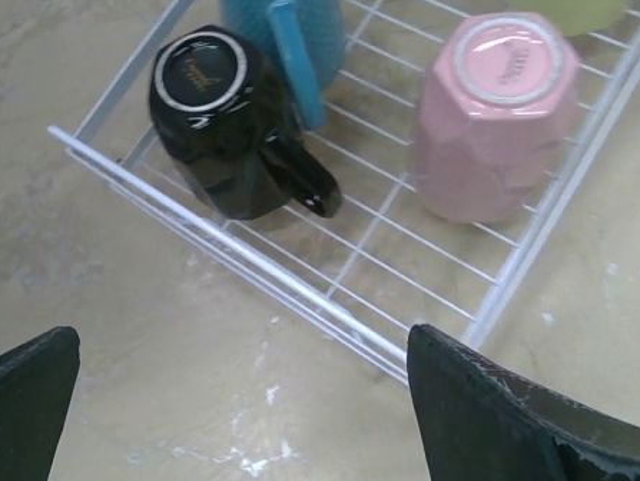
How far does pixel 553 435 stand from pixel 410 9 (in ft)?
1.450

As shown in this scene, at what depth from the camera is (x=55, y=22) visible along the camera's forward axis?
1.639 feet

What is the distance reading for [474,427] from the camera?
0.103 m

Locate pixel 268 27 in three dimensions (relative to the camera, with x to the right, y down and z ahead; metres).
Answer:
(-0.030, -0.123, 0.320)

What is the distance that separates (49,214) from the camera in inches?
17.42

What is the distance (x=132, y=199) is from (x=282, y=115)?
0.183m

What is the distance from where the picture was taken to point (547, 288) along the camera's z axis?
0.389 m

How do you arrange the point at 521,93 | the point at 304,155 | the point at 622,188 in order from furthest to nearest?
the point at 622,188 > the point at 304,155 > the point at 521,93

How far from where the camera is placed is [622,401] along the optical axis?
364 millimetres

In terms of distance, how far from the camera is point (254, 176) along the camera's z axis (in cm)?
32.1

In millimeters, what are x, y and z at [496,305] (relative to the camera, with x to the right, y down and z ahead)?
(117, 44, 384)

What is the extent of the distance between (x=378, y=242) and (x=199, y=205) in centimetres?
14.0

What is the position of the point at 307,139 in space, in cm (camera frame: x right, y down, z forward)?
(-1.1, -7.8, 43.6)

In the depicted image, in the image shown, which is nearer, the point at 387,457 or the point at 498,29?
the point at 498,29

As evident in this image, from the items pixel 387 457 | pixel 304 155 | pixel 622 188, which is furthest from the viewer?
pixel 622 188

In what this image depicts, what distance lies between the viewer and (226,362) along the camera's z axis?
0.394m

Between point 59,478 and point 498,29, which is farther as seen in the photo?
point 59,478

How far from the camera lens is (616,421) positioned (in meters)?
0.086

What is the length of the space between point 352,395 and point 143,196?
0.223m

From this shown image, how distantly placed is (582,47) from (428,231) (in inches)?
7.30

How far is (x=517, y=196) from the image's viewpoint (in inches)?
12.87

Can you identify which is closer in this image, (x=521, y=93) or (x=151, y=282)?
(x=521, y=93)

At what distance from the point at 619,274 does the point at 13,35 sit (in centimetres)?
54.6
